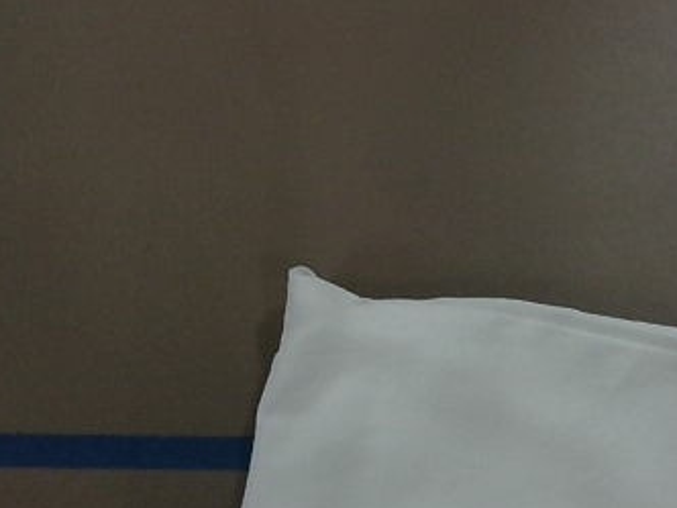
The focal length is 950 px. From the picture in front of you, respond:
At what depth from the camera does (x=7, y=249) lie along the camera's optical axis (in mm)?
328

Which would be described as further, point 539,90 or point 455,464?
point 539,90

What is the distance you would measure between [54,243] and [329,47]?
4.66 inches

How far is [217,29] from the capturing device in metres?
0.350

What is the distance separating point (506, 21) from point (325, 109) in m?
0.076

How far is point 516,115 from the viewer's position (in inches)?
13.27

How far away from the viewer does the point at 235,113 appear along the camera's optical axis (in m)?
0.340

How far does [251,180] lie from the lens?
33.2 cm

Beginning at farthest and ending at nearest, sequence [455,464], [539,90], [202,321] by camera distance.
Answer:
[539,90] → [202,321] → [455,464]

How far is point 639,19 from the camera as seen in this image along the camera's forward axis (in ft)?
1.140

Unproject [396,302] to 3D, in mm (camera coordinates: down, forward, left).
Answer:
(16, 310, -19)

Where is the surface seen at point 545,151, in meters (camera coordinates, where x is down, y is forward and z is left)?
(-0.036, 0.332, -0.073)

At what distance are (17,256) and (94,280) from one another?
2.8 cm

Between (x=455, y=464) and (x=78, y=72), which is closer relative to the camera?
(x=455, y=464)

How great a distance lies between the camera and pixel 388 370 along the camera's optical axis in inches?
11.87

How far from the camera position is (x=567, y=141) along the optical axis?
1.092 ft

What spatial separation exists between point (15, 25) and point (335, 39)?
11.7 centimetres

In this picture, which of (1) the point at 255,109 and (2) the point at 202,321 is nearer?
(2) the point at 202,321

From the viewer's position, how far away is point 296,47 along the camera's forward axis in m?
0.347

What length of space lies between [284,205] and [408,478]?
102 mm

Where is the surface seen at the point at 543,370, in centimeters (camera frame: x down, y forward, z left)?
(3.7, 29.9, -6.5)

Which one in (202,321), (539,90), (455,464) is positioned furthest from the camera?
(539,90)

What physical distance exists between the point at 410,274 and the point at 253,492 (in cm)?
8.6
